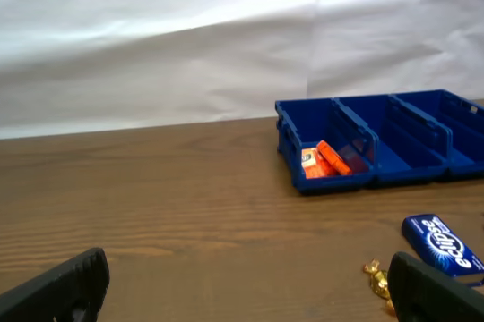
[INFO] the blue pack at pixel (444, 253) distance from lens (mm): 277
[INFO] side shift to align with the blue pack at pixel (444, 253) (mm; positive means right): 185
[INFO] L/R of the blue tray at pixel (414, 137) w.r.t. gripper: right
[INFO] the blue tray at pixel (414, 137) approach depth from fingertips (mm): 345
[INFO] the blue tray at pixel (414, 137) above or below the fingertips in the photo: above
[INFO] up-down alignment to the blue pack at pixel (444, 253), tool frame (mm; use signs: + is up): -128
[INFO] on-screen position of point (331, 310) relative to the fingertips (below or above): below
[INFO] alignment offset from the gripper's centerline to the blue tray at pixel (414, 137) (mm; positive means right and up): [234, -85]
